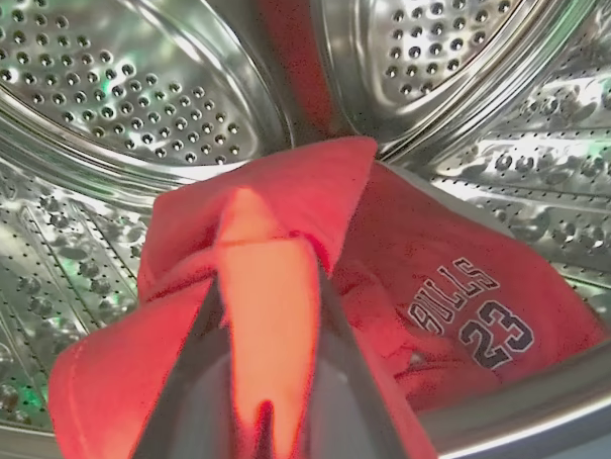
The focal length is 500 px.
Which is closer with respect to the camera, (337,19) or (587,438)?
(587,438)

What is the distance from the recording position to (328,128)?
1.597 feet

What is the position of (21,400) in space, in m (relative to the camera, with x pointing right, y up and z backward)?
(-0.113, -0.068, -0.191)

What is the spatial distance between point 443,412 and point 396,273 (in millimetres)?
104

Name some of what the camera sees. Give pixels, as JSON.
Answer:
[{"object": "drum", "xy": [60, 66]}]

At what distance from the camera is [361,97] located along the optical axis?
479mm

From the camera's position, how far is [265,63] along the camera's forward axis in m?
0.452

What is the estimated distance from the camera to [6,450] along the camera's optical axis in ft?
0.569

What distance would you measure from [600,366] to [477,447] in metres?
0.056

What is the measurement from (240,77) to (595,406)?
0.376 meters

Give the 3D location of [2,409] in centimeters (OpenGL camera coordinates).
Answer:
(-11.9, -7.1, -18.8)

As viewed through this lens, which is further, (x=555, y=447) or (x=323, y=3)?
(x=323, y=3)

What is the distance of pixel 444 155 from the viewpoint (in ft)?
1.483

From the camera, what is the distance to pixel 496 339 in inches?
10.43

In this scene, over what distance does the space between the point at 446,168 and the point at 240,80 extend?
20.1cm

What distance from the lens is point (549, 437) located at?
0.179 meters

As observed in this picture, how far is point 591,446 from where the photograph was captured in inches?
6.57
